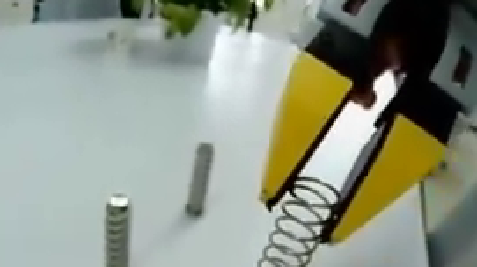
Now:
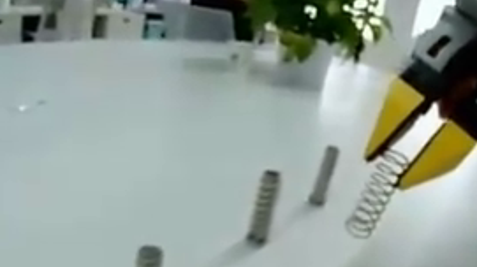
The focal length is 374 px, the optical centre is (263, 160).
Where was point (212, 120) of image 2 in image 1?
[79, 113]
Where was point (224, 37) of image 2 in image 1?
[110, 15]
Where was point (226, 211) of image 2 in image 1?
[83, 237]
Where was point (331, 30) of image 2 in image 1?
[218, 0]
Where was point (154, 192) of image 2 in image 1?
[1, 220]
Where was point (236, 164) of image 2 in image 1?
[101, 168]
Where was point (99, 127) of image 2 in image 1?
out of view
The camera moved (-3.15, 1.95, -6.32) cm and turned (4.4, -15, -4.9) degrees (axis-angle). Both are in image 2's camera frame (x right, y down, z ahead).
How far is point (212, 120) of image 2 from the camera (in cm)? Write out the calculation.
Match in image 1: (79, 113)
Lens distortion: too large to triangulate
Depth ≈ 52.8 cm
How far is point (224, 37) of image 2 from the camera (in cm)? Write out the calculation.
Match in image 1: (110, 15)
Lens distortion: too large to triangulate
Depth ≈ 164.6 cm
